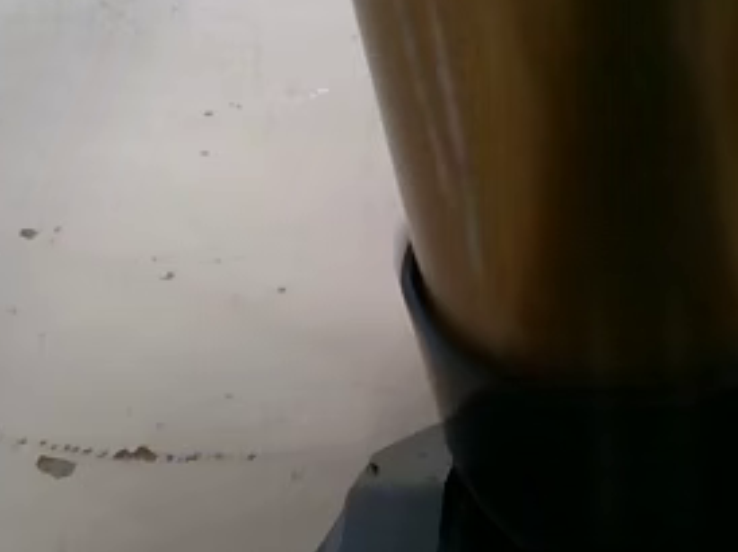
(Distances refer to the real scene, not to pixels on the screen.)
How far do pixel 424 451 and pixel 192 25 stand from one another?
0.383 feet

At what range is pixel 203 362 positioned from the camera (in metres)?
0.122

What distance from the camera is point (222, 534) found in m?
0.105

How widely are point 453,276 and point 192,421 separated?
6.2cm

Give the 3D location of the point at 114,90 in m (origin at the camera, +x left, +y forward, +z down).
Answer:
(0.037, 0.167, -0.027)

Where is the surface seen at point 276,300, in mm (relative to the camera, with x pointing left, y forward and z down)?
(10, 127, 3)

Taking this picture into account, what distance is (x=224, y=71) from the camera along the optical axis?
0.167 metres

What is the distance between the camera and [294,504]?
10.6 centimetres

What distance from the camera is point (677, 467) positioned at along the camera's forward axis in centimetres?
6.1

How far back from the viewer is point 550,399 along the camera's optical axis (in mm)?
61

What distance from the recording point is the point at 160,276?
134mm

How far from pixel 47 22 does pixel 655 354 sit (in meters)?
0.152

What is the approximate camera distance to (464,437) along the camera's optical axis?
6.9cm

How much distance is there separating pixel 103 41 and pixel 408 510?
0.417 ft

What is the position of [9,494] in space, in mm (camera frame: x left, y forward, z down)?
(36, 113, 23)

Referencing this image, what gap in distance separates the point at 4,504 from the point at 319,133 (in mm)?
66

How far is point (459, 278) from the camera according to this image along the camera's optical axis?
6.0 centimetres
